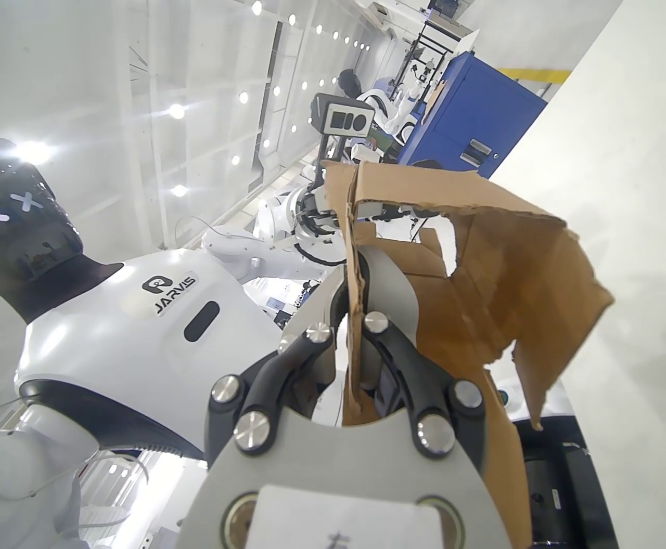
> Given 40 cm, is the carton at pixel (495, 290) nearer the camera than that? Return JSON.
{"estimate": true}
